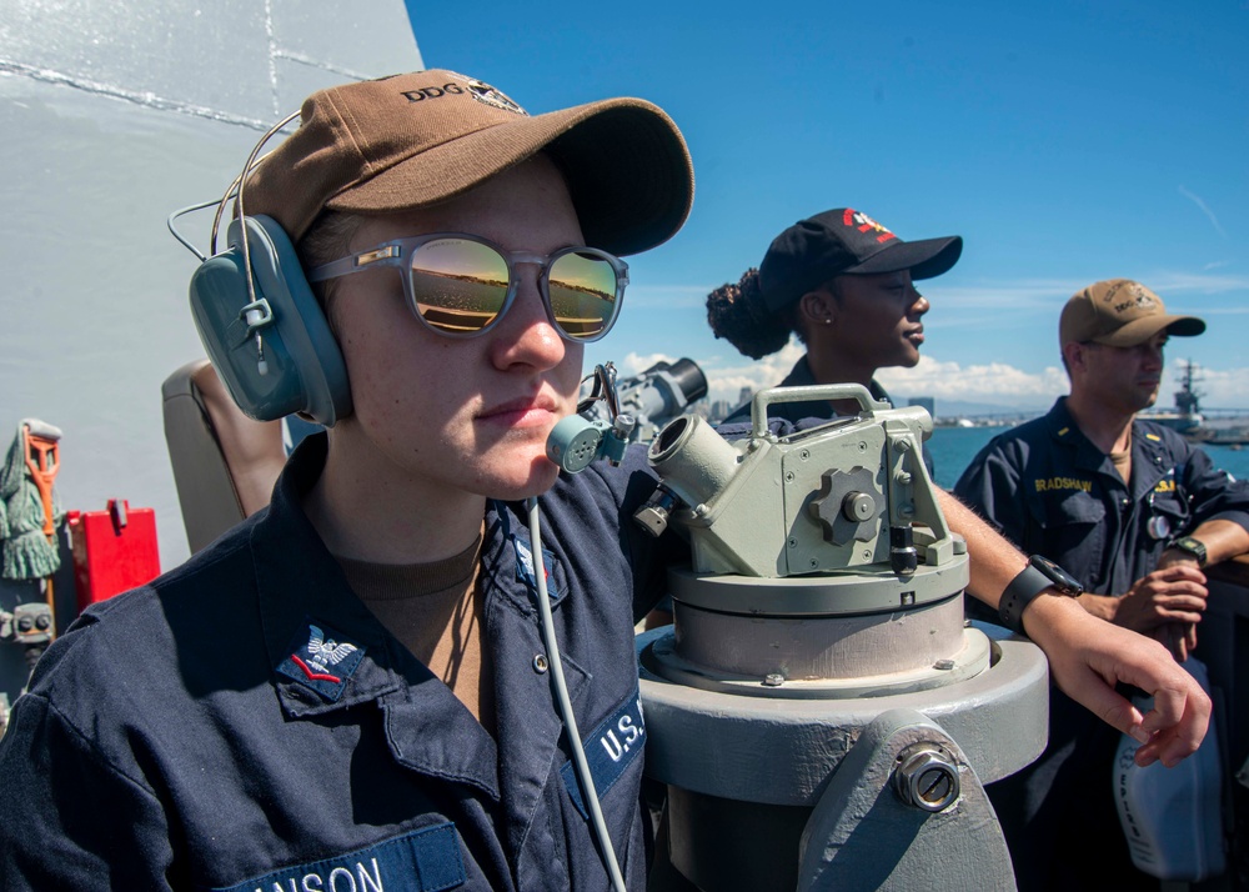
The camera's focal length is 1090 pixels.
1. Give me the width of the white plastic bottle, please. Say it as you would aloud.
Ten centimetres.
2. Estimate the real-world distance between the gray headset near (264, 317) and the mirrored sunglasses near (491, 282). Say it as you would aloud.
Thirteen centimetres.
3. Depth estimate for the mirrored sunglasses near (491, 282), please. Say it as you would aloud.
Fifty-eight centimetres.
4. Need to know the nearer one: the white plastic bottle or the gray headset.
The gray headset.
5. Can u tell how long the mirrored sunglasses near (491, 282) is
Say it as you would aloud.
Sixteen centimetres.
